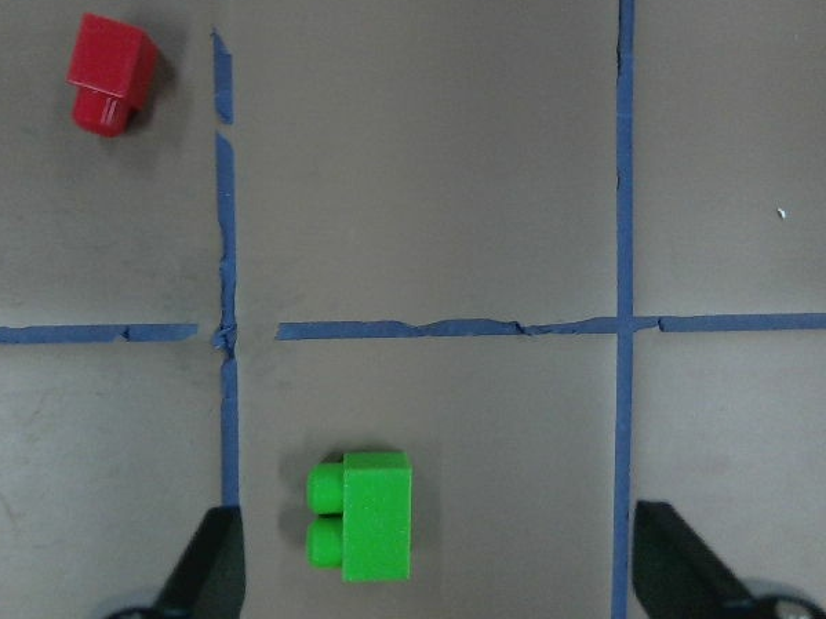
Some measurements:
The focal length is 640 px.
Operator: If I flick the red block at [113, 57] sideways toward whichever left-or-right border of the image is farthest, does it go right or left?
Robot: right
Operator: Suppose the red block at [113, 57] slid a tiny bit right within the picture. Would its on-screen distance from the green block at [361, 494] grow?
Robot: no
